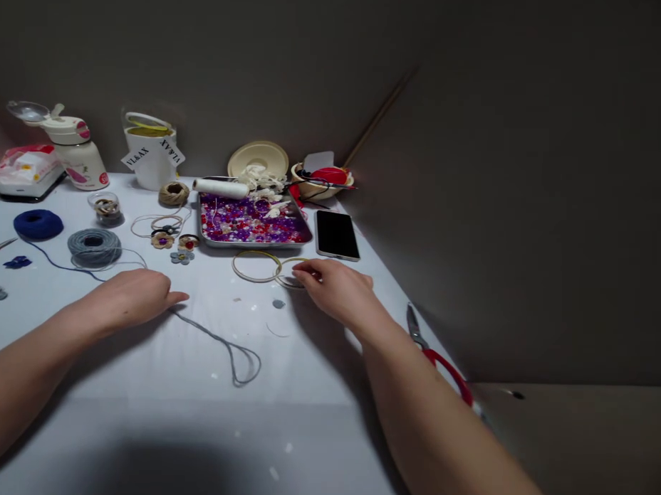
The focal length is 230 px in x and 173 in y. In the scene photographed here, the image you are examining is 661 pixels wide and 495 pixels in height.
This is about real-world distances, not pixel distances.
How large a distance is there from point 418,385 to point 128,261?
39.2 centimetres

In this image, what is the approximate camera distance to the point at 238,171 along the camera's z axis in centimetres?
52.0

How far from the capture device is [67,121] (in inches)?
8.90

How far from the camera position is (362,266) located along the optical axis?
49.7 centimetres

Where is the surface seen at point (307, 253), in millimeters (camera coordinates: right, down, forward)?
(-36, 15, 463)

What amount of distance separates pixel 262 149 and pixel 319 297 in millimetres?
451

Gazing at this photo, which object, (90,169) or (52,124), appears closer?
(52,124)

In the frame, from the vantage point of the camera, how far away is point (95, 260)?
0.746 ft

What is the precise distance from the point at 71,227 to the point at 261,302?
0.396 meters

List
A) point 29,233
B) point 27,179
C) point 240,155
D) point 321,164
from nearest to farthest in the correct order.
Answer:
point 29,233 < point 27,179 < point 240,155 < point 321,164

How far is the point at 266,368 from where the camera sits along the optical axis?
0.926 ft

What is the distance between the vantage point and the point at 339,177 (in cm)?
56.4

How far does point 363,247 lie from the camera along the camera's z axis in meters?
0.535

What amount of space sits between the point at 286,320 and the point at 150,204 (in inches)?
15.74

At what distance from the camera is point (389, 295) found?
0.472m

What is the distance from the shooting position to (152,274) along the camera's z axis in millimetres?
195

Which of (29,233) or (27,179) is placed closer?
(29,233)

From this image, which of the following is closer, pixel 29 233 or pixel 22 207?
pixel 29 233

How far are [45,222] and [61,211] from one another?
9.4 cm

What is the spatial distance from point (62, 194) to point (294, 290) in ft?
1.831

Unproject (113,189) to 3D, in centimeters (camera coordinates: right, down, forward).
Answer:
(-45.5, -18.5, 36.9)

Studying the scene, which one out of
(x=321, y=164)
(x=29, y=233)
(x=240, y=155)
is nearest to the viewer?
(x=29, y=233)

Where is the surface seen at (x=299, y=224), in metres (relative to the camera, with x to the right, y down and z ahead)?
(-0.052, -0.058, 0.474)
